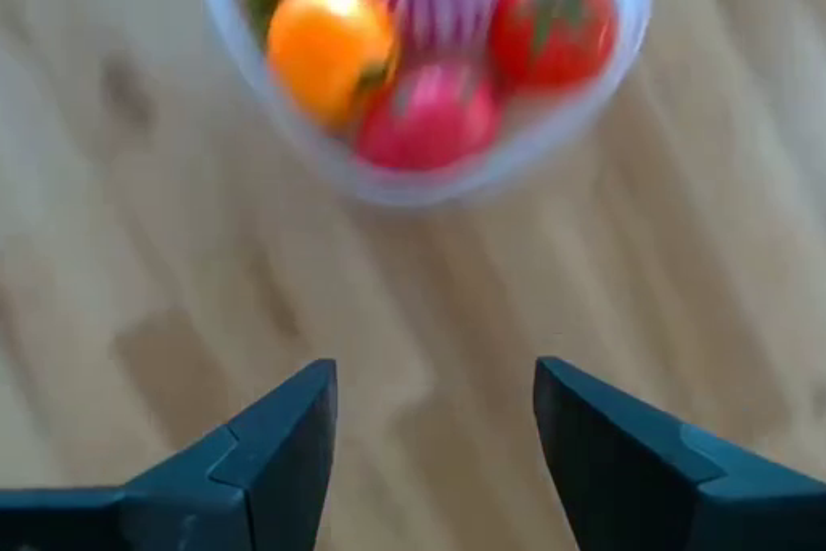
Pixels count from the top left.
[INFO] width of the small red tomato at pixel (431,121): 42 mm
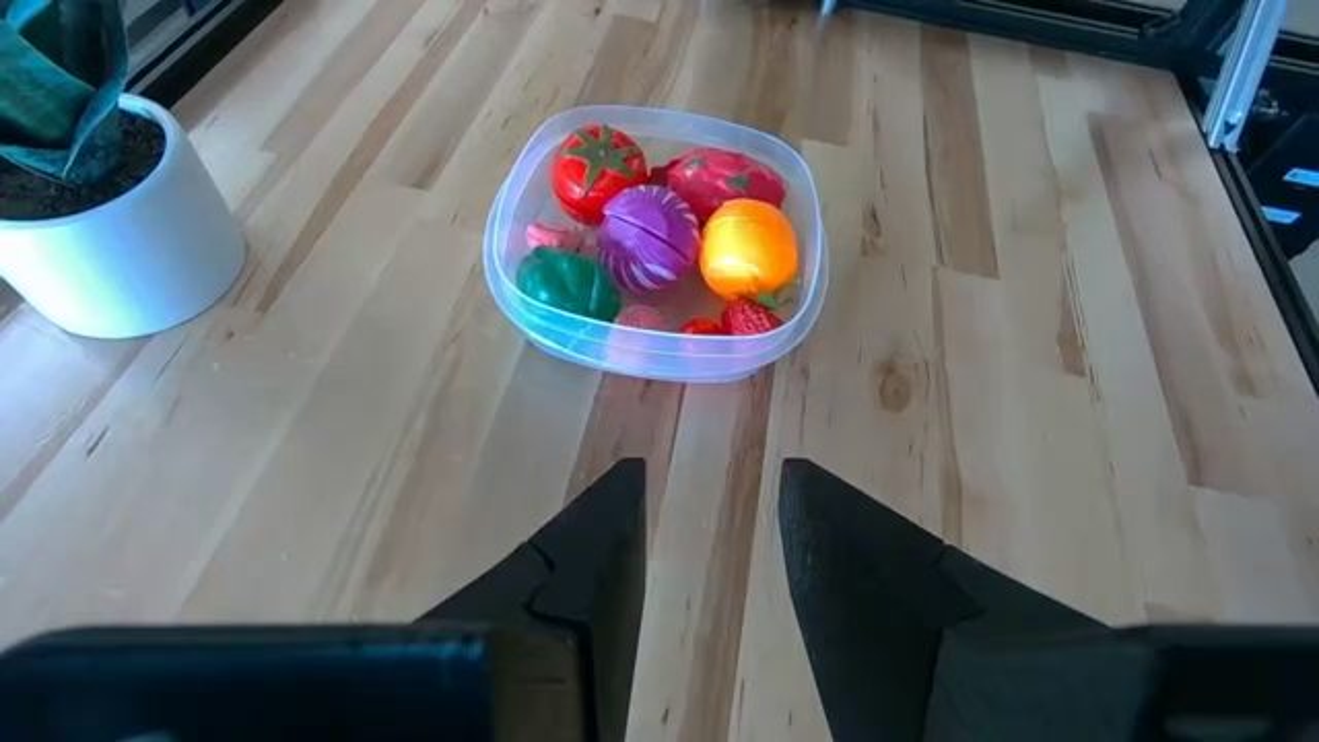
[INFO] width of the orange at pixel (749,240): 46 mm
